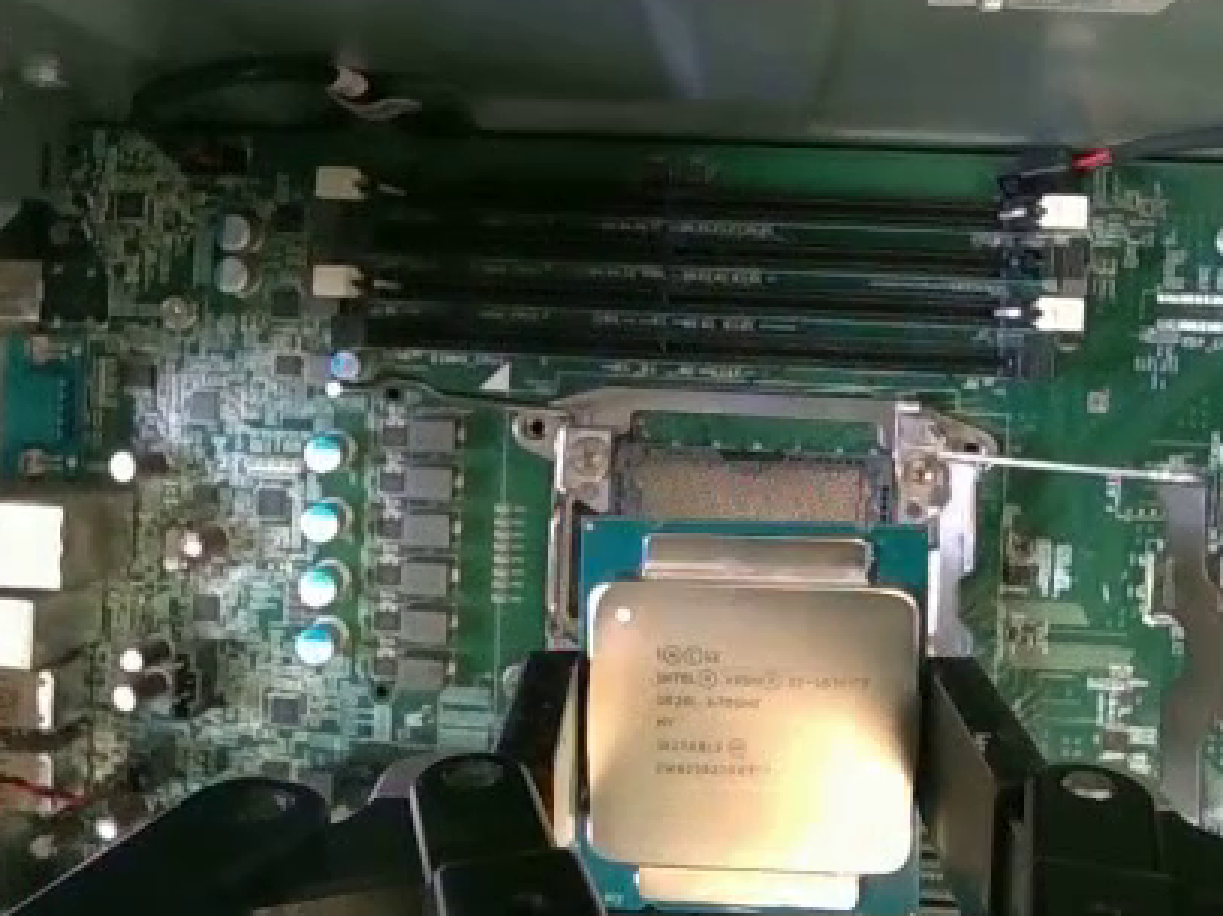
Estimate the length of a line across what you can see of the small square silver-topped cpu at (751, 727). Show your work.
True size ≈ 3.4 cm
Endpoints: (748, 868), (756, 585)
Size in the image = √((756 - 748)² + (868 - 585)²) = 283 px
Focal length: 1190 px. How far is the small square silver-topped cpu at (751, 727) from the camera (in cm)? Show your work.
Depth = focal length × true size / size in the image = 1190 × 3.4 / 283 = 14.3 cm
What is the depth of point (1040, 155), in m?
0.24
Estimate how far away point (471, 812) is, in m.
0.10
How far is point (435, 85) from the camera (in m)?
0.23
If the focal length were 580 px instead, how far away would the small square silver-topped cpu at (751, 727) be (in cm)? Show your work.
Depth = focal length × true size / size in the image = 580 × 3.4 / 283 = 7.0 cm
